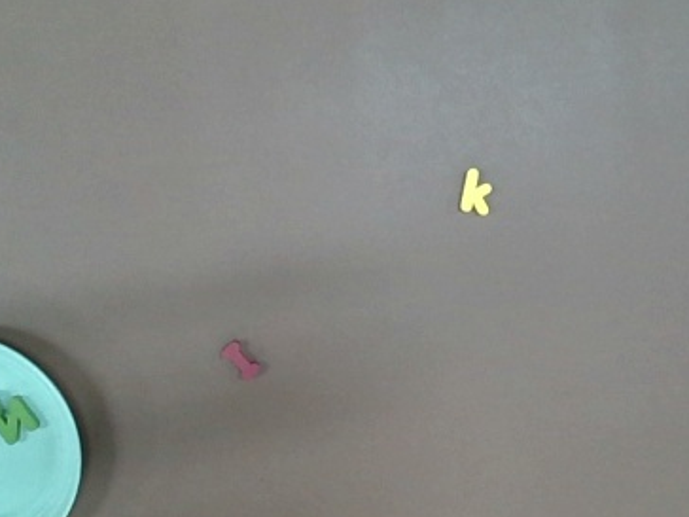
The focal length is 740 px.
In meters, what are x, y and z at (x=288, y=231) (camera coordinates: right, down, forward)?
(-0.044, -0.020, 0.583)

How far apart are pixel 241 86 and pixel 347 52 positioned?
85 mm

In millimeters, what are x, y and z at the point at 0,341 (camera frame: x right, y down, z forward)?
(-277, 68, 595)

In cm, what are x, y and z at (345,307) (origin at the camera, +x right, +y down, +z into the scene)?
(0.1, 4.0, 58.8)

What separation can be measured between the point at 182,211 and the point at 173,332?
0.098 m

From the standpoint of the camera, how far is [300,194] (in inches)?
22.83

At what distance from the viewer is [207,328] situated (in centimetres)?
59.1

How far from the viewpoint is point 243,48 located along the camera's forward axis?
0.569 meters

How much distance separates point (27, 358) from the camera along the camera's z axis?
0.570 metres

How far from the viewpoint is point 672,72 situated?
0.567m

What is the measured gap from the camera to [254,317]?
0.590 metres

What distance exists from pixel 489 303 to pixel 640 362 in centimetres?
13.6

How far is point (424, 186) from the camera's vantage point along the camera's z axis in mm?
578

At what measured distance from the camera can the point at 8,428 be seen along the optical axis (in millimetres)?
587

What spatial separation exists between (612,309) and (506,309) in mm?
87

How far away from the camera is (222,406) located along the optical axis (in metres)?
0.598

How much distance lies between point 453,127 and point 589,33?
4.98 inches

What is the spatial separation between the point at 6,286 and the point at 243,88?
0.246 meters
